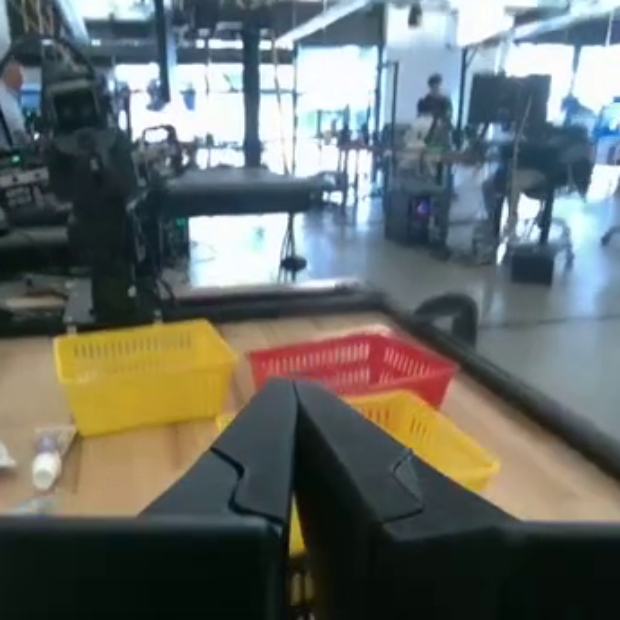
The yellow basket at pixel column 148, row 374 sits 0.490 m from the camera.
Width-wise, the yellow basket at pixel column 148, row 374 comes in at 0.142 m.
The distance separating the yellow basket at pixel column 148, row 374 and the red basket at pixel column 367, row 362 is roughly 0.214 m.
